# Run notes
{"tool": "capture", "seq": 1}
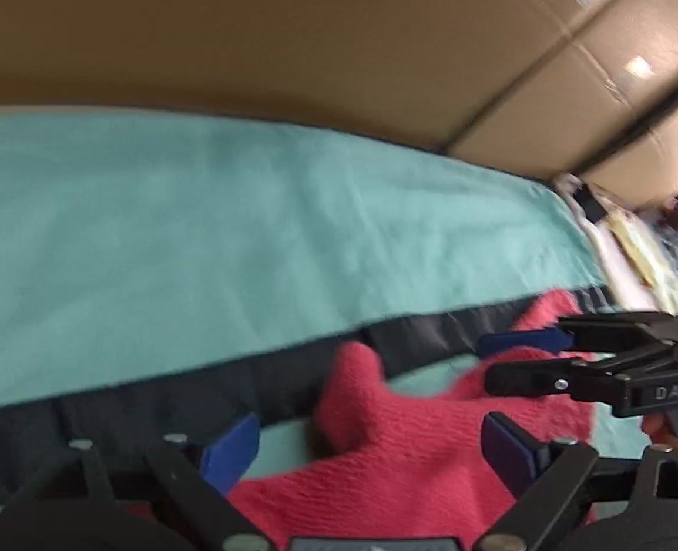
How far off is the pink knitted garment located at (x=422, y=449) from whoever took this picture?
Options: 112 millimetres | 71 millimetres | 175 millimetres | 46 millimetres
175 millimetres
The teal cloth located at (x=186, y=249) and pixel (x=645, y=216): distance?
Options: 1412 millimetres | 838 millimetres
1412 millimetres
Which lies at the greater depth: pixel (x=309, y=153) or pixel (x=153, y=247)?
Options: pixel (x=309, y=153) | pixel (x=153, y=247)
pixel (x=309, y=153)
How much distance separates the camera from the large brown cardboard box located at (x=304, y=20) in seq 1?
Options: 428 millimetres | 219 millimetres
219 millimetres
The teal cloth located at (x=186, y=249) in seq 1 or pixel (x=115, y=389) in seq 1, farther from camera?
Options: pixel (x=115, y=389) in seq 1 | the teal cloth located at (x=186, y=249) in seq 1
the teal cloth located at (x=186, y=249) in seq 1
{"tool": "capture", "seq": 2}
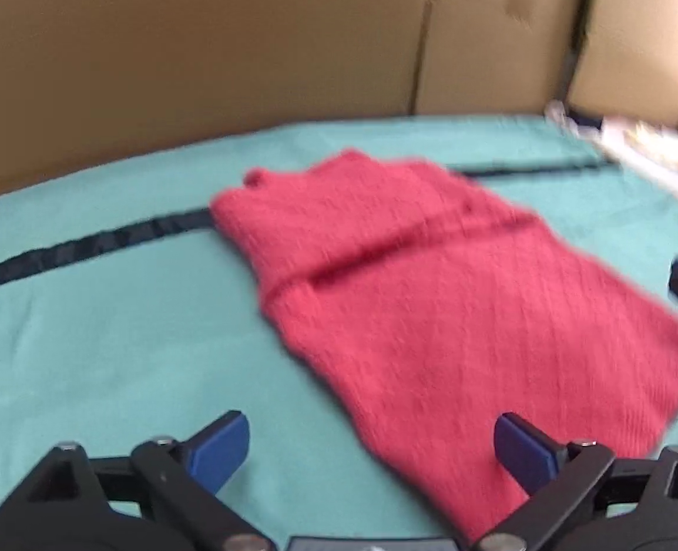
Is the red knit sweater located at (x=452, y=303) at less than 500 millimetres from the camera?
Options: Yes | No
Yes
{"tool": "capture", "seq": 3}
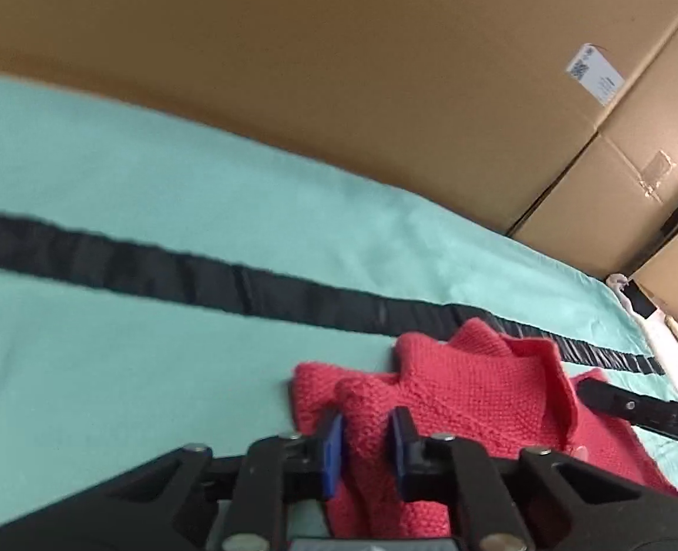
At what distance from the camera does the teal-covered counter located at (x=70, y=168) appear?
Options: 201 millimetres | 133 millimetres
201 millimetres
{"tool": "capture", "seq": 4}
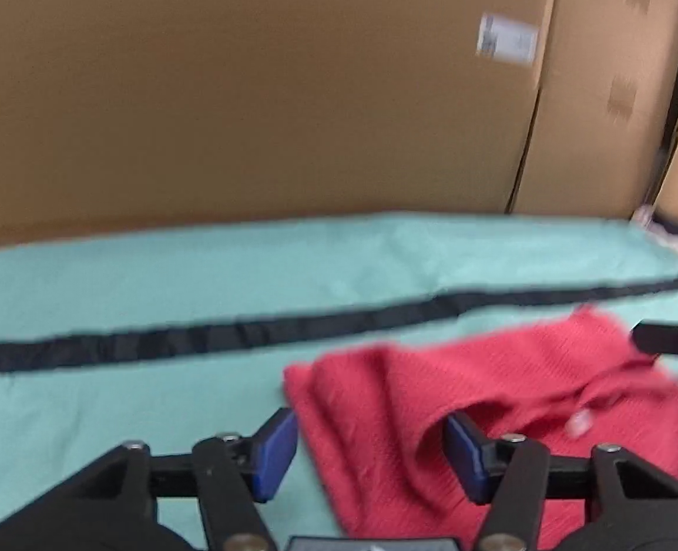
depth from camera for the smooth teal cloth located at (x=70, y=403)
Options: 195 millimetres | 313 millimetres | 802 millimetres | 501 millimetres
195 millimetres
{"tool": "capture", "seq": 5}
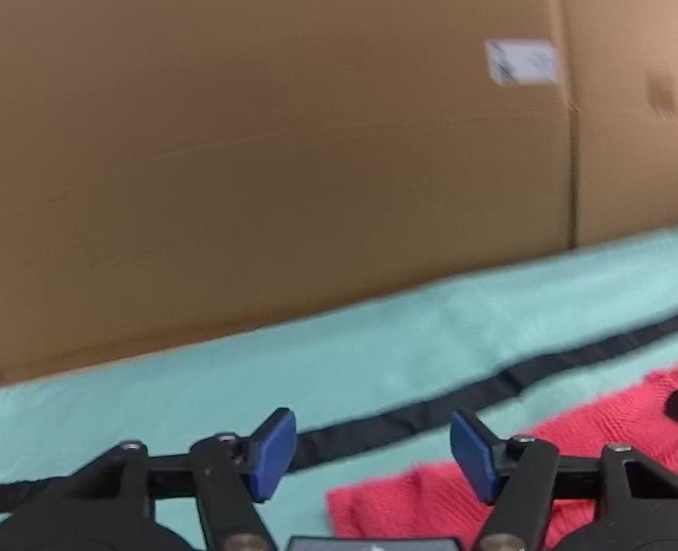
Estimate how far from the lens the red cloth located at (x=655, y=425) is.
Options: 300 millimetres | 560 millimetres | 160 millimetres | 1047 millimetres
160 millimetres
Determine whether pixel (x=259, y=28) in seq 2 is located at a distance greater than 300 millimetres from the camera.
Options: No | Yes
Yes
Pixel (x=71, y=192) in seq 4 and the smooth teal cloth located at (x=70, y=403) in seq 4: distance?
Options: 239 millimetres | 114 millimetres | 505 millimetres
239 millimetres
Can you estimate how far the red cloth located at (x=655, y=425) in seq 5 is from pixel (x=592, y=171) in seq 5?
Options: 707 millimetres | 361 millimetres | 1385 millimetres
361 millimetres
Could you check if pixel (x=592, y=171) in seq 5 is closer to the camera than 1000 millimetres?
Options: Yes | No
Yes
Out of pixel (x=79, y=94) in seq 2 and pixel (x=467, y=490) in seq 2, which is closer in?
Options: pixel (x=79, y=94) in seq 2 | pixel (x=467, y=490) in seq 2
pixel (x=467, y=490) in seq 2
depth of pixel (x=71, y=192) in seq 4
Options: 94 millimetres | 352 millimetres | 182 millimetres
352 millimetres
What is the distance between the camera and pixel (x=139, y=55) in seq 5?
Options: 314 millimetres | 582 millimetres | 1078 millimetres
314 millimetres
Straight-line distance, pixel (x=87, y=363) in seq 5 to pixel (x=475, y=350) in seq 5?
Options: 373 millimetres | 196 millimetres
373 millimetres
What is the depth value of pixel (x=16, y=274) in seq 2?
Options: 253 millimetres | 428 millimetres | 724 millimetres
253 millimetres
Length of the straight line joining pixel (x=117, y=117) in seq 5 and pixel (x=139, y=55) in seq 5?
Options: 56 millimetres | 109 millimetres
56 millimetres
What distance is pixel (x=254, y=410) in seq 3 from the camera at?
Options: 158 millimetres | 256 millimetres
158 millimetres
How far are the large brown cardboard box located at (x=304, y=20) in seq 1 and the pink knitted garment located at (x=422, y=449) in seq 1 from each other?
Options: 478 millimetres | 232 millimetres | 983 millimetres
232 millimetres
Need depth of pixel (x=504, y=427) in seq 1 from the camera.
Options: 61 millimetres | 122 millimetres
122 millimetres
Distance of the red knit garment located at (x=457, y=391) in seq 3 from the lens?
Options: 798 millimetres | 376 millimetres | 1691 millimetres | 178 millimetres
178 millimetres
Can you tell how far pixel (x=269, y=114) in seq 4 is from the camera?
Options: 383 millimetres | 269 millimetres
383 millimetres
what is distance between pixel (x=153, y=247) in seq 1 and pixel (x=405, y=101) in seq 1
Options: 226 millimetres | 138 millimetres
226 millimetres
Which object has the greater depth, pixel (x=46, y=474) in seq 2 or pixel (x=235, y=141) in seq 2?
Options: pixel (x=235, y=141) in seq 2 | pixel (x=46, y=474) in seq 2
pixel (x=235, y=141) in seq 2
